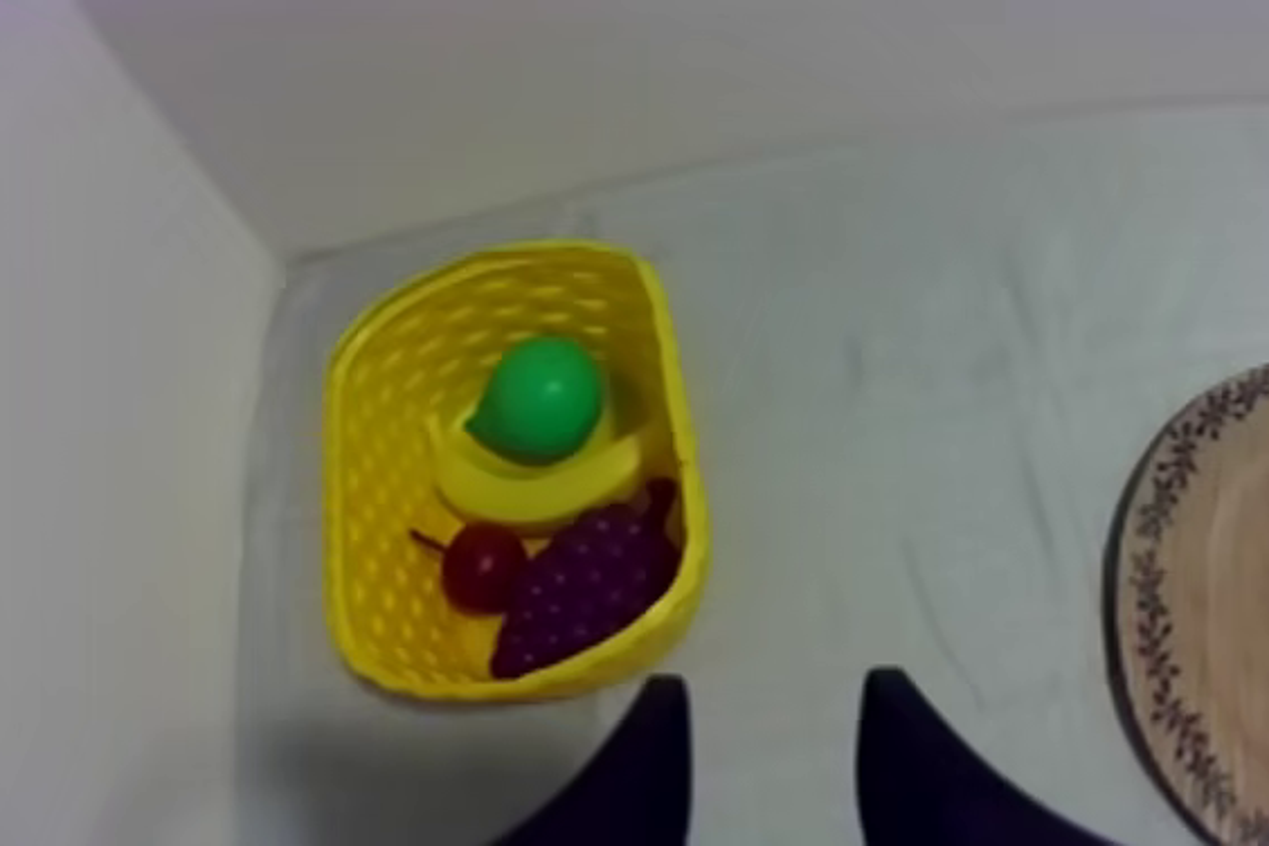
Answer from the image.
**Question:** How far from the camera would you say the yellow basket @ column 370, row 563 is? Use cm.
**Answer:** 41.0

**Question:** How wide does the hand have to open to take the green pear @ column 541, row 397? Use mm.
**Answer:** 65

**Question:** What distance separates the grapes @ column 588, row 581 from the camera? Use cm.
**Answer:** 42.9

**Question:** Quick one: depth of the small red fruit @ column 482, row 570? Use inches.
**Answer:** 17.5

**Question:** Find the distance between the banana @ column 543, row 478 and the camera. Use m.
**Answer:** 0.464

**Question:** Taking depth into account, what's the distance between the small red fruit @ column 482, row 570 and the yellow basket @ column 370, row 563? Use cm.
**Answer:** 6.2

